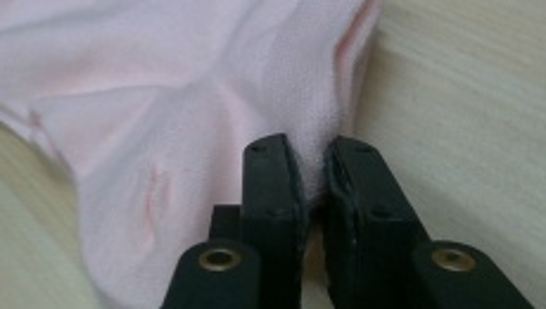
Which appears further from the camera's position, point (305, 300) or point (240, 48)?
point (240, 48)

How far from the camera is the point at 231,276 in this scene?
6.6 centimetres

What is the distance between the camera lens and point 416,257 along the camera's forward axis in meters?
0.070

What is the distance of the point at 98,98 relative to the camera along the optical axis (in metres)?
0.138

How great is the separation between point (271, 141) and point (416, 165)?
0.150 ft

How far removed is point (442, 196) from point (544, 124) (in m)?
0.030

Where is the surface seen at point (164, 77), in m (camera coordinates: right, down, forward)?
(-0.029, -0.021, 0.139)

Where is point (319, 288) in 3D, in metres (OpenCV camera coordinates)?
(0.010, 0.028, 0.108)

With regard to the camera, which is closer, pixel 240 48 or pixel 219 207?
pixel 219 207

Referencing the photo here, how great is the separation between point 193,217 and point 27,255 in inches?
2.80

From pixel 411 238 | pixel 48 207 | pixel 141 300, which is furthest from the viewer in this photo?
pixel 48 207

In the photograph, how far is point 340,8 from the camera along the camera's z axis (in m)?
0.119

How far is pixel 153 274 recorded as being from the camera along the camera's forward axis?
0.103 m

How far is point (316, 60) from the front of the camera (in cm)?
11.1

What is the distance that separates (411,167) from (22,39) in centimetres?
12.4

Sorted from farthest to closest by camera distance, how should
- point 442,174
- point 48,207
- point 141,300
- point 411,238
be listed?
point 48,207
point 442,174
point 141,300
point 411,238

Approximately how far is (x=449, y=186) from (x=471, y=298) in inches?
2.55

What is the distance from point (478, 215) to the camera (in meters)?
0.118

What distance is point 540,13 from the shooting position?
0.134m

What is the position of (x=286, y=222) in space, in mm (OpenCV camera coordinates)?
(2, 10, 74)

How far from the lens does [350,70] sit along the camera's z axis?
11.1 cm

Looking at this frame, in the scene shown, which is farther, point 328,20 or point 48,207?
point 48,207

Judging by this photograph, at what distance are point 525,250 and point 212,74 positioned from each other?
83 mm
